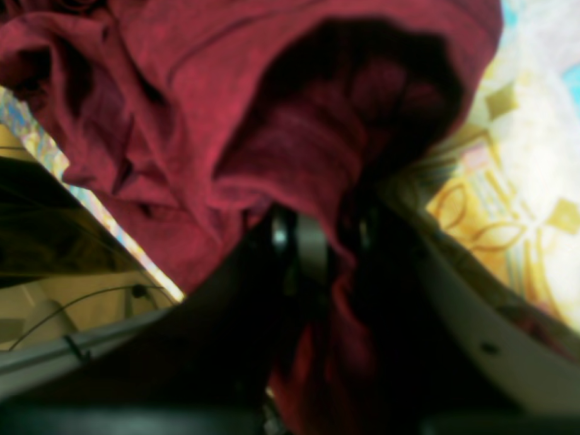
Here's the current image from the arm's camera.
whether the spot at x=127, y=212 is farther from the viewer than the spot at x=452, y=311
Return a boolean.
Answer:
true
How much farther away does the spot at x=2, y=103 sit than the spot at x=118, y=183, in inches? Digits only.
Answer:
6.5
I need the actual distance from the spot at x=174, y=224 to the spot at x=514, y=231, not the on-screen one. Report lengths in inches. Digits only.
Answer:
5.8
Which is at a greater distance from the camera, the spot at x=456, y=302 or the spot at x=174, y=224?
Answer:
spot at x=174, y=224
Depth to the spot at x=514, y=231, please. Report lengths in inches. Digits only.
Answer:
3.3
